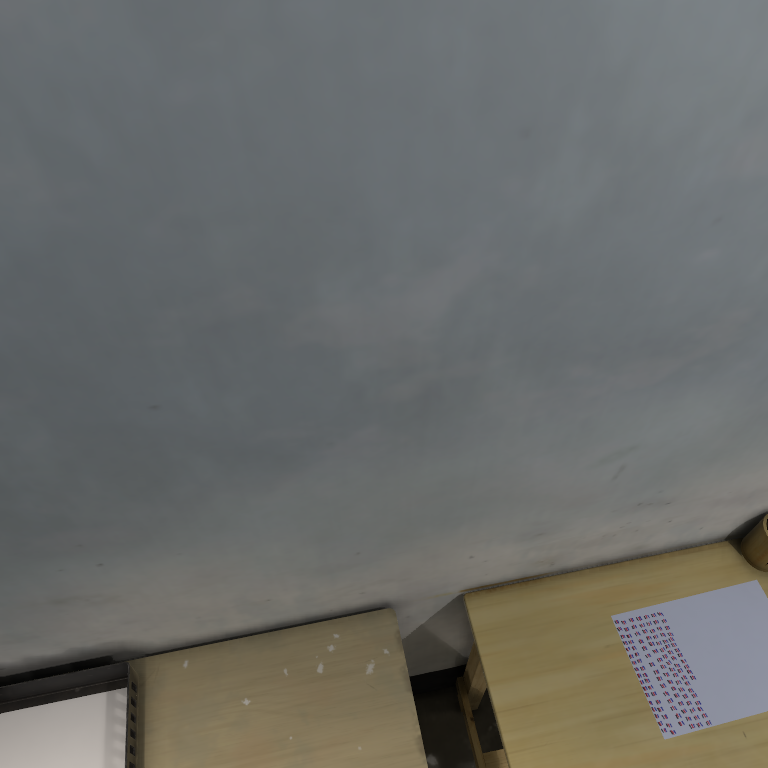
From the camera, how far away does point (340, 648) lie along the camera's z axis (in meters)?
1.20

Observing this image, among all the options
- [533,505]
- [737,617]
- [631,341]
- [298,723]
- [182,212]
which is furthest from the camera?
[737,617]

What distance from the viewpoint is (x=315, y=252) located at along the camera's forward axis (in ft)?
1.84

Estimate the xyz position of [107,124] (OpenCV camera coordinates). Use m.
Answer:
(-0.180, -0.169, 0.441)

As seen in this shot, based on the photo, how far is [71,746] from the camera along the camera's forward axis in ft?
3.64

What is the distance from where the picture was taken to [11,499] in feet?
2.47

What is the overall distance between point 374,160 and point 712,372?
54.9 centimetres

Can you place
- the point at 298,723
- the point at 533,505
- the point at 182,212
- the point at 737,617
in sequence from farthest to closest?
1. the point at 737,617
2. the point at 298,723
3. the point at 533,505
4. the point at 182,212

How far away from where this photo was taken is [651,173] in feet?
1.85

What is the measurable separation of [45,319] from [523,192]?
40.6 cm

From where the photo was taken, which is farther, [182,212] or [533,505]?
[533,505]

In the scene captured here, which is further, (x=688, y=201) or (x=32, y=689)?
(x=32, y=689)

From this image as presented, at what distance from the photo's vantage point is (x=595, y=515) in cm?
111.7

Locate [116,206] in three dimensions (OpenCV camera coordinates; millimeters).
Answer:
(-193, -128, 490)

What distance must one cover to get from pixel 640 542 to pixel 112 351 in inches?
40.42

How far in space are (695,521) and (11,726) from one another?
1.23 meters

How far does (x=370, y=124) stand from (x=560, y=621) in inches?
40.90

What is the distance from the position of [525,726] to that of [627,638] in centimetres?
24.7

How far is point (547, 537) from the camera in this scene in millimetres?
1152

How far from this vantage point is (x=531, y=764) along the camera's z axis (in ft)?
3.63

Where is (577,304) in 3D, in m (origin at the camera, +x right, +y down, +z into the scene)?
(0.194, -0.080, 0.679)

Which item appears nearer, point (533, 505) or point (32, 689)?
point (533, 505)

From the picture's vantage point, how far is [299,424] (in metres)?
0.75
